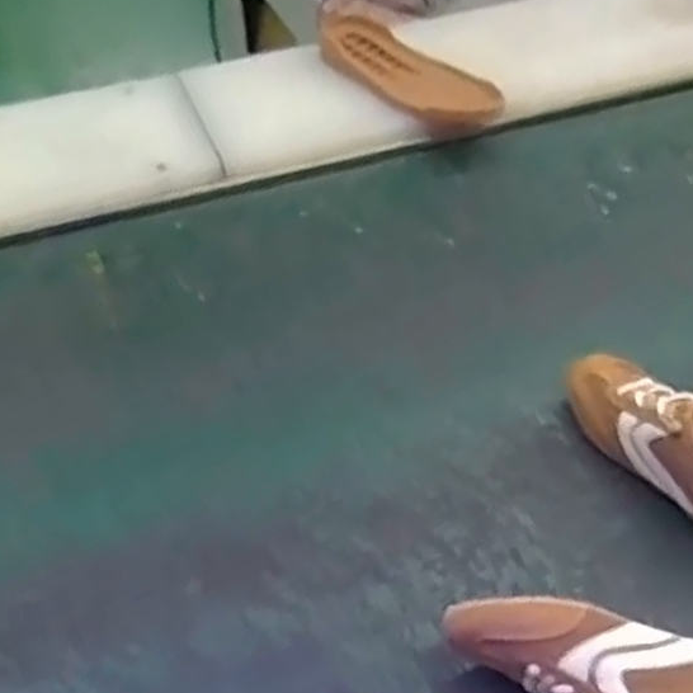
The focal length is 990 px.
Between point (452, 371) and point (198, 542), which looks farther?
point (452, 371)

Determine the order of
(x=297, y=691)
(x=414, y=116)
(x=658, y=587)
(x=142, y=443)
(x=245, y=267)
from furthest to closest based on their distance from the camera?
(x=414, y=116) > (x=245, y=267) > (x=142, y=443) > (x=658, y=587) > (x=297, y=691)

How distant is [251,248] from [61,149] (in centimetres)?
25.8

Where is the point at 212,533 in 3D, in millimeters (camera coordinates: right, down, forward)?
(-110, 154, 805)

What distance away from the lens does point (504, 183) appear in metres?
1.16

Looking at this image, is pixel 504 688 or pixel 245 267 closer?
pixel 504 688

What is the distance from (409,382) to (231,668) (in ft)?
1.14

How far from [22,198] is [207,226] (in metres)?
0.21

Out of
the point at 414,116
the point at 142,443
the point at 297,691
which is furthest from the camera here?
the point at 414,116

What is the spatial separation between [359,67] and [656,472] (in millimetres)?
696

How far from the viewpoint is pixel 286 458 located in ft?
2.86

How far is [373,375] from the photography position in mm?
955

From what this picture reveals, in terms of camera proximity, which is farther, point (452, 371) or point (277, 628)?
point (452, 371)

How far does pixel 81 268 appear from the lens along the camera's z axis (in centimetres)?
109.3

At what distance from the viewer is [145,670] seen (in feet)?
2.31

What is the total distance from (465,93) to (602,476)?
572mm

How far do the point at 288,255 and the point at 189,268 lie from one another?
10.9 centimetres

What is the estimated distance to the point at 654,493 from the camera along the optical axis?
84.4 cm

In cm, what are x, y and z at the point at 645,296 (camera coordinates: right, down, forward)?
(31.1, -5.1, 105.1)

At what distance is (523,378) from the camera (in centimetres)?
95.5

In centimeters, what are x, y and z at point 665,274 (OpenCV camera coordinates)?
(34.4, -7.6, 109.0)

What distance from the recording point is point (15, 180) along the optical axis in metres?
1.15

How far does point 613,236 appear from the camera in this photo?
112.2 cm
